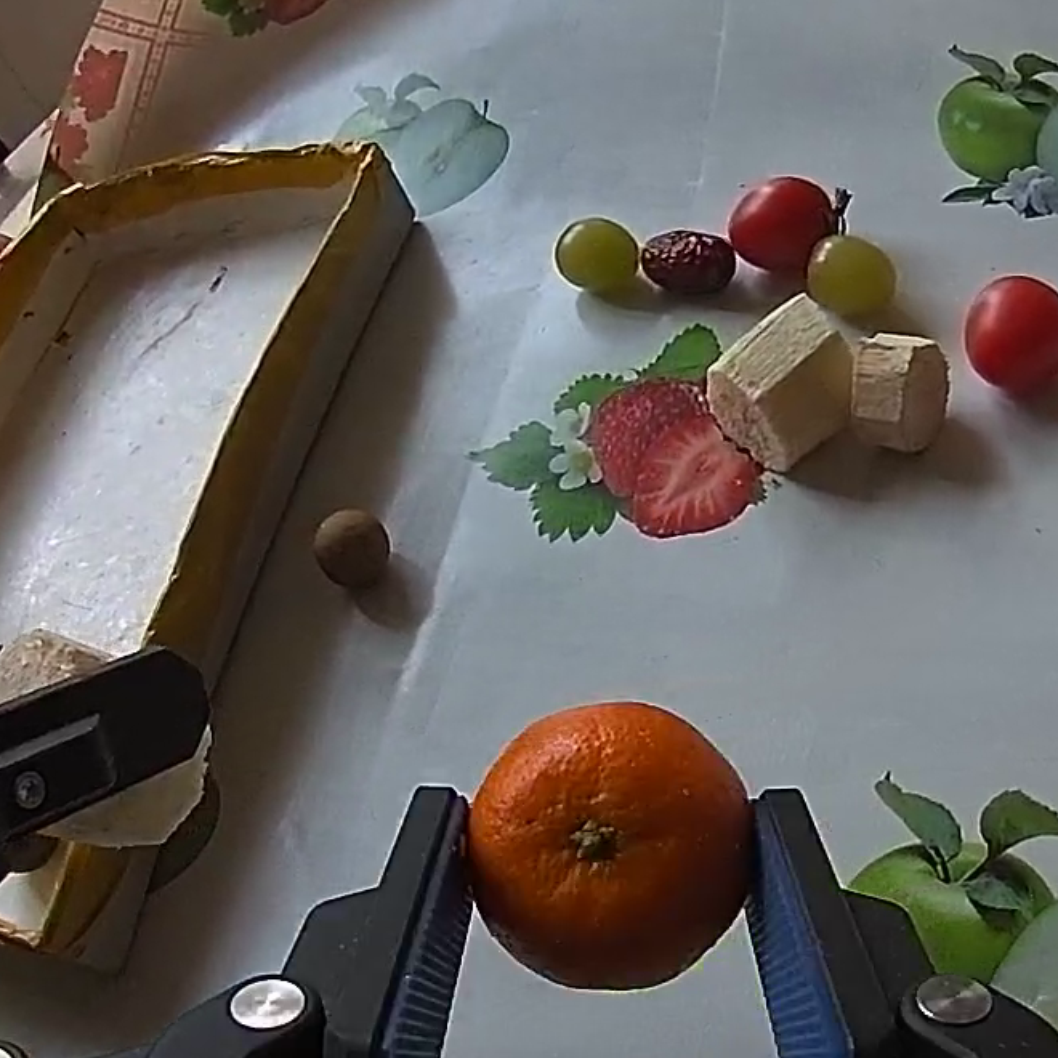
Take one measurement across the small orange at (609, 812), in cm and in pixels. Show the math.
Physical span: about 3.4 cm
Edges: (609, 702), (609, 988)
Span in the image = 988 - 702 = 286 px
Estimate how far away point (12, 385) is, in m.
0.375
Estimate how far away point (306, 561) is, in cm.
28.7
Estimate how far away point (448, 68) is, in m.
0.382
